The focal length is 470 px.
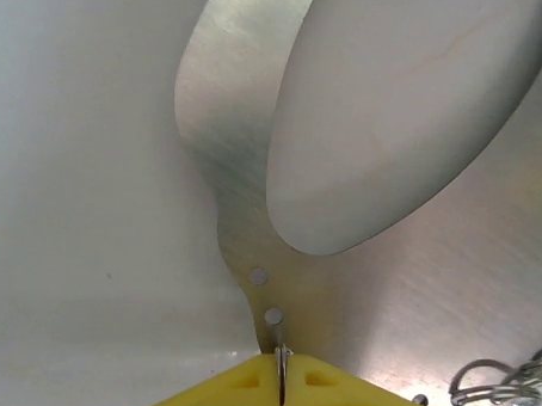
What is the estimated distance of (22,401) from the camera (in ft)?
0.406

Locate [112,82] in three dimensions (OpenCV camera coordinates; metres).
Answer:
(-0.038, -0.029, 0.113)

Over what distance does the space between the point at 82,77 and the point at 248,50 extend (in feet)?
0.132

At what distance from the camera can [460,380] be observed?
0.124 m

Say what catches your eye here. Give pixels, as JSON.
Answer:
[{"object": "keyring", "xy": [522, 386]}]

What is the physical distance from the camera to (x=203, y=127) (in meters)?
0.114

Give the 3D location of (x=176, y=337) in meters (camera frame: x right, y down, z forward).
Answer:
(-0.025, 0.035, 0.122)

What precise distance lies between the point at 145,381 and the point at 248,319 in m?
0.032

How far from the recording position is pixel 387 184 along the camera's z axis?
118 millimetres

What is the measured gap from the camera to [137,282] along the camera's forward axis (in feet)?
0.393

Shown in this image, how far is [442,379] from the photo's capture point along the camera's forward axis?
0.405 feet

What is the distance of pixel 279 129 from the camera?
0.378 ft

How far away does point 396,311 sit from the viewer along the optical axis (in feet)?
0.395

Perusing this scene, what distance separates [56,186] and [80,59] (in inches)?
1.24

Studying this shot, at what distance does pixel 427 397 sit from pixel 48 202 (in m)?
0.110
